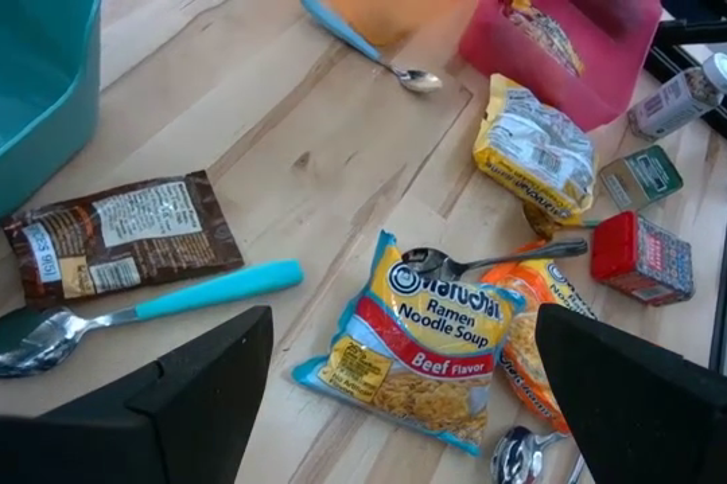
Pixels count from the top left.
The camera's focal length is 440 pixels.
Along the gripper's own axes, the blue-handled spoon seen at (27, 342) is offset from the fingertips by 19.7 centimeters to the left, 7.5 centimeters down and 10.7 centimeters forward.
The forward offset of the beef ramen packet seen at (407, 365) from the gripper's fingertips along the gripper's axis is 13.9 centimeters.
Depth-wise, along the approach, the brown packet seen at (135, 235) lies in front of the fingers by 16.3 centimeters.
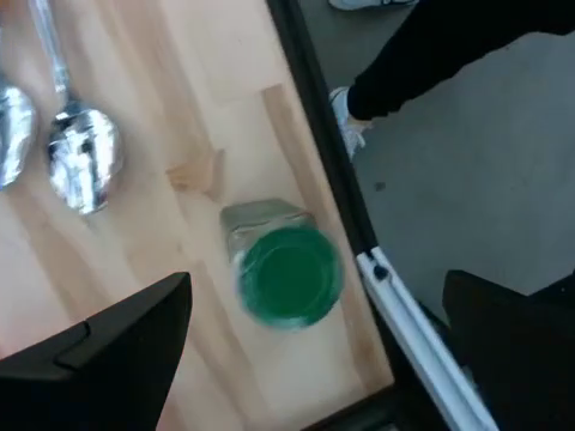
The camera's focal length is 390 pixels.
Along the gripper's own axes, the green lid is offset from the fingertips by 0.8 centimeters to the left, 2.4 centimeters down and 3.9 centimeters forward.
